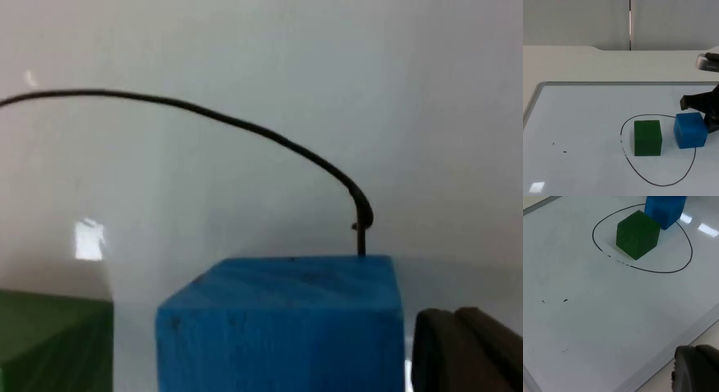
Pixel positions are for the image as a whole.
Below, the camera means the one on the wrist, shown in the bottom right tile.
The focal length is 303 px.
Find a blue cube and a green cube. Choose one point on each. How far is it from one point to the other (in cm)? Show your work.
Blue cube: at (665, 204), depth ≈ 50.5 cm
Green cube: at (638, 235), depth ≈ 47.0 cm
Gap in the image plane ≈ 7.7 cm
Depth gap = 50.5 - 47.0 = 3.5 cm
Total distance = √(gap in the image plane² + depth gap²) = √(7.7² + 3.5²) = 8.5 cm
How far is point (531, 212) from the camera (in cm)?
60.3
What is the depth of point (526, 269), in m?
0.510
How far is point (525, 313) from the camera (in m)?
0.456
